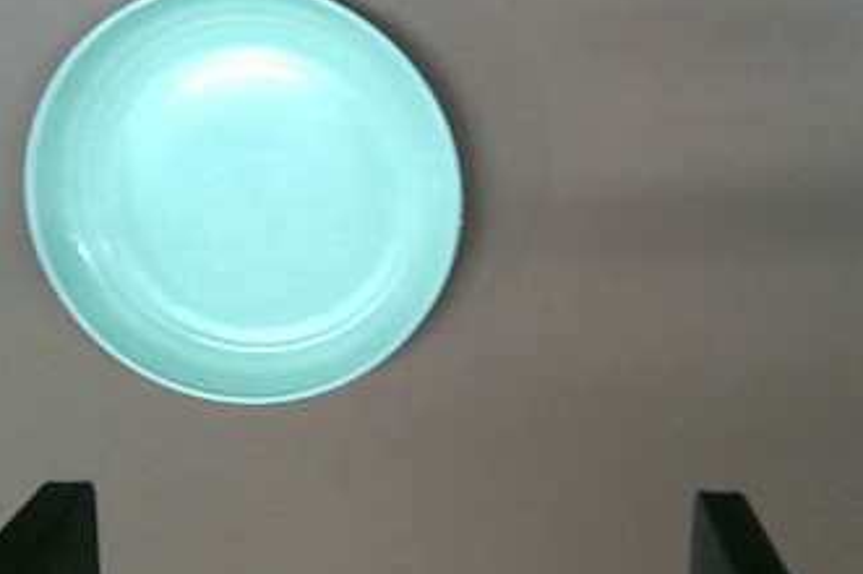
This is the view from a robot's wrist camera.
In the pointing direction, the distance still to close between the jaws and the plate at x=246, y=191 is 32 centimetres.
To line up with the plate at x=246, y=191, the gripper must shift left.
